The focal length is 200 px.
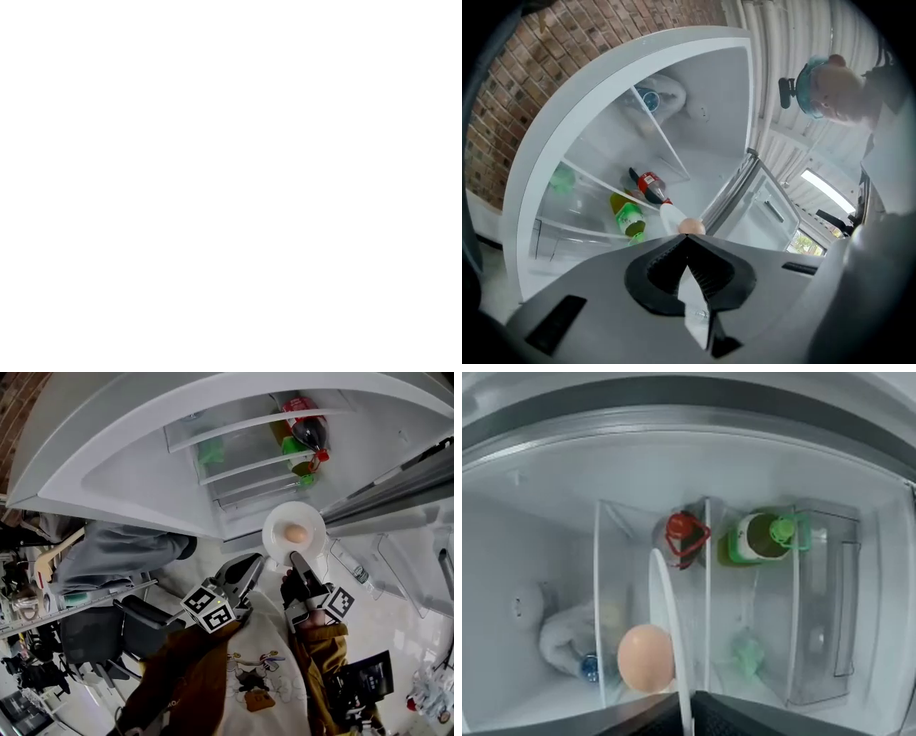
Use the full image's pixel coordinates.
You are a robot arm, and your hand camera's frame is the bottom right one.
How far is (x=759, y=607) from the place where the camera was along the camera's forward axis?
51.1 centimetres

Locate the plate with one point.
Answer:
(680, 652)

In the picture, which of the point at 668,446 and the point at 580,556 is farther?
the point at 580,556

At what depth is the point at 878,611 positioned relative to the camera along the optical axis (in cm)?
27.4

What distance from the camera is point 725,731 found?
0.205ft

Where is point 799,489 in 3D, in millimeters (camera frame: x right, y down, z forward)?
(177, -110, 309)

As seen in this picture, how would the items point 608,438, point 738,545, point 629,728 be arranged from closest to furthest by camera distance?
1. point 629,728
2. point 608,438
3. point 738,545

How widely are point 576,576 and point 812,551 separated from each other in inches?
23.93

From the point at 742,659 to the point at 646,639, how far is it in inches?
18.53

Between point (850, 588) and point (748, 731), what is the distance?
399 millimetres

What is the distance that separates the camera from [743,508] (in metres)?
0.396

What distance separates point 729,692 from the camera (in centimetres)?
37.8

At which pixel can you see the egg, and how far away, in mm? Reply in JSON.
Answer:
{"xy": [646, 657], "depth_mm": 116}

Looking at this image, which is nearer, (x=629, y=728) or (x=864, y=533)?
(x=629, y=728)

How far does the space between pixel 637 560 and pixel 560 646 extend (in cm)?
32.0

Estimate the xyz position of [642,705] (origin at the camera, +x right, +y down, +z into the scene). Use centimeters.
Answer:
(-2.3, 7.1, 7.7)

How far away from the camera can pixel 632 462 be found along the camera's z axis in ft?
0.851

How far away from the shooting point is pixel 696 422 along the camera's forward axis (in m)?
0.190

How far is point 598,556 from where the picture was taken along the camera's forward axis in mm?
338
